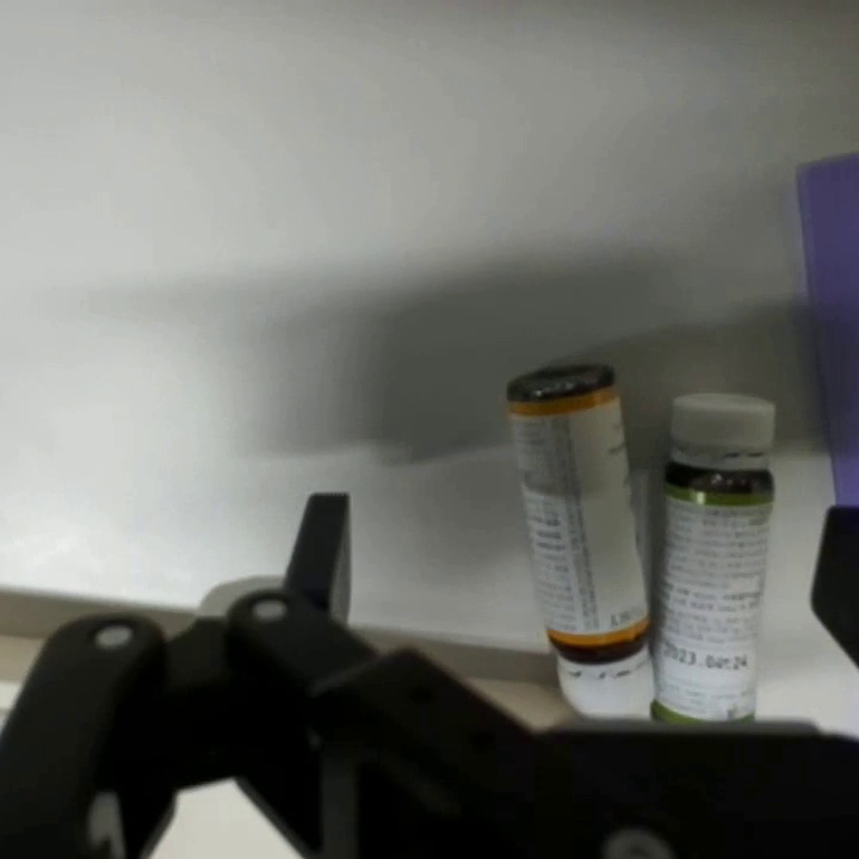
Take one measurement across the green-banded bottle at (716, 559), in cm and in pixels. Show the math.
True span: about 2.2 cm
Opposite edges: (664, 556), (767, 562)
Apparent span = sqrt((767 - 664)^2 + (562 - 556)^2) = 103 px
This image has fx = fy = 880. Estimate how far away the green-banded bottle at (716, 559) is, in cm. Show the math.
Depth = focal length * true span / apparent span = 880 * 2.2 / 103 = 18.8 cm
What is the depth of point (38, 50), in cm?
18.4
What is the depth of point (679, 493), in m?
0.194
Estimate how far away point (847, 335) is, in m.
0.209
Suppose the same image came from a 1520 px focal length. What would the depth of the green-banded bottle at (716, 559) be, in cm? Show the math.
Depth = focal length * true span / apparent span = 1520 * 2.2 / 103 = 32.5 cm
